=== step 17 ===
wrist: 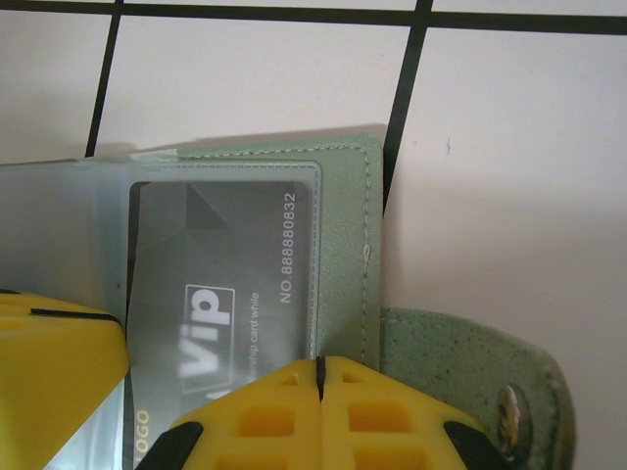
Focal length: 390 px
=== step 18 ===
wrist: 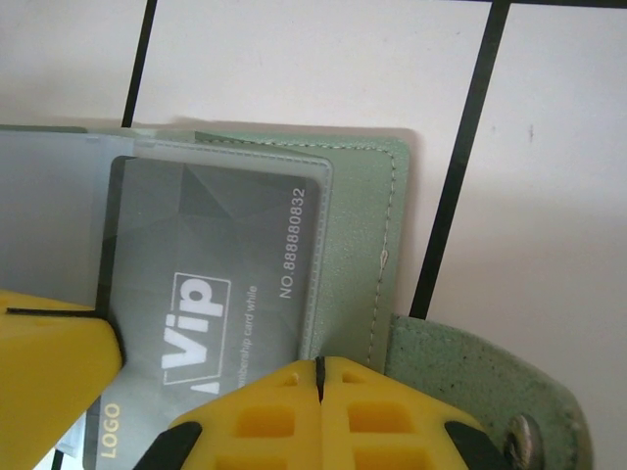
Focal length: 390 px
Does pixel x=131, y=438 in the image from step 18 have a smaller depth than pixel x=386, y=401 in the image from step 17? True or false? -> false
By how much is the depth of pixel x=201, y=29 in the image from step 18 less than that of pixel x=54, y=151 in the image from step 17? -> 2.3 centimeters
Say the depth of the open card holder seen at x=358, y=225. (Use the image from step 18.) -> 9.2 centimeters
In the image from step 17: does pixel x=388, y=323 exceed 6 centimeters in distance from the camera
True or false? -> true
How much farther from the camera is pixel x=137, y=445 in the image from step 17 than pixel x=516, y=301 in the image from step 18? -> 2.3 centimeters
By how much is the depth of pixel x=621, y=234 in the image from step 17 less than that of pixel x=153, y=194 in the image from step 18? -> 2.5 centimeters
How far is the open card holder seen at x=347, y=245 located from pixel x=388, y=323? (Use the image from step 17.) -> 2.1 centimeters
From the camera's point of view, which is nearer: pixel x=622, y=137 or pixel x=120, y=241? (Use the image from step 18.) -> pixel x=622, y=137
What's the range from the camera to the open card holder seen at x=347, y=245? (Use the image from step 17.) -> 9.3 centimeters
